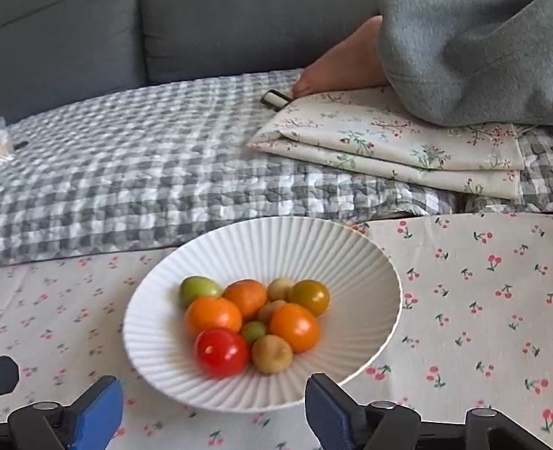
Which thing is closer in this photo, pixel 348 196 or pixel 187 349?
pixel 187 349

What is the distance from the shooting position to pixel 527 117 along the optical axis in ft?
1.51

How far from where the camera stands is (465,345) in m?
0.33

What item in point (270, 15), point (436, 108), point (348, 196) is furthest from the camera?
point (270, 15)

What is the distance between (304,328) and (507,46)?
1.222 ft

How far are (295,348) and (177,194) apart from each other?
0.26 metres

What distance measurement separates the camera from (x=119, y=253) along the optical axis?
506 millimetres

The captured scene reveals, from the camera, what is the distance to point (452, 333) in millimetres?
338

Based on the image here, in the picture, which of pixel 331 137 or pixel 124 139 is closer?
pixel 331 137

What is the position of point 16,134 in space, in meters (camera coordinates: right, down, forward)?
(-0.566, -0.215, 0.895)

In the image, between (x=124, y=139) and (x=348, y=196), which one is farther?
(x=124, y=139)

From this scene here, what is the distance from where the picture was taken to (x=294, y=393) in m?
0.28

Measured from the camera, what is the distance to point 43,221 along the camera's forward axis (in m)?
0.53

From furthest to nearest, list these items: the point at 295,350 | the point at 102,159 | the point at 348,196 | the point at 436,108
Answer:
1. the point at 102,159
2. the point at 436,108
3. the point at 348,196
4. the point at 295,350

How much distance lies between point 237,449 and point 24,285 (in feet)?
1.17

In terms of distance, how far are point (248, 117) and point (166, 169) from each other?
0.18 m

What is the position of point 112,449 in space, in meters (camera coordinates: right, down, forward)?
(-0.118, 0.164, 0.294)

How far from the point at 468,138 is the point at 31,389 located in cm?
52.7

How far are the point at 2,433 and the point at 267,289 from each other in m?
0.32

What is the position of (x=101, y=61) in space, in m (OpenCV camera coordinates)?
(-0.387, -0.383, 0.956)

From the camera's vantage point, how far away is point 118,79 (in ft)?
3.19

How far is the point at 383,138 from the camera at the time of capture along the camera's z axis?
0.51 metres

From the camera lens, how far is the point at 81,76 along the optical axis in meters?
0.96
